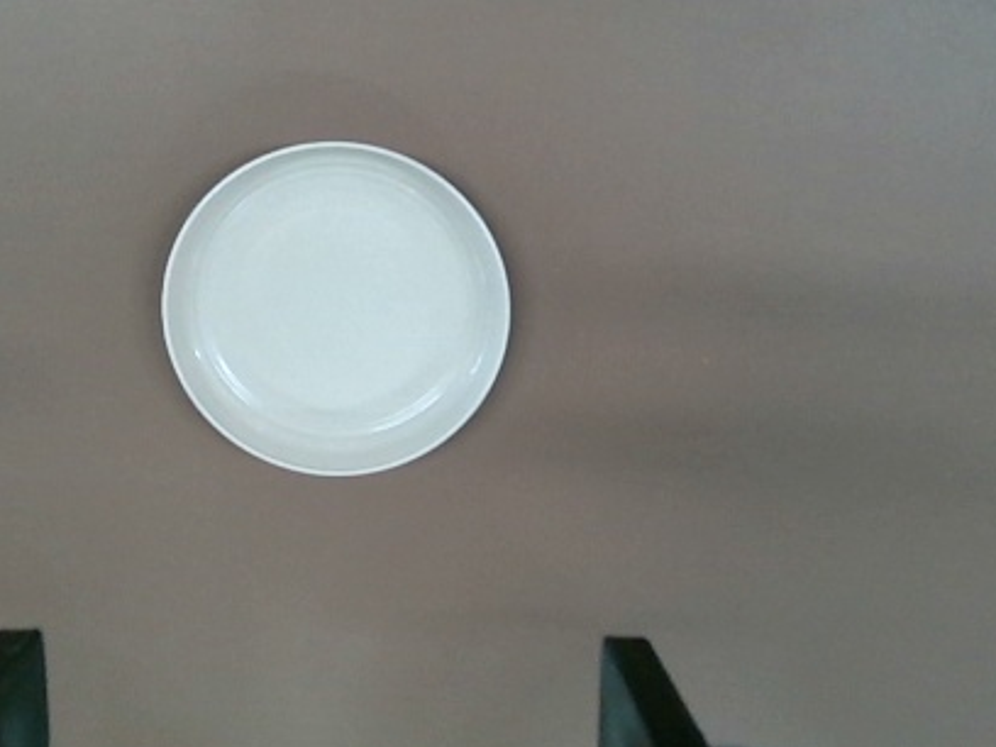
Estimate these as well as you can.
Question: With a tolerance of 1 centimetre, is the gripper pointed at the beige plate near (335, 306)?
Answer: no

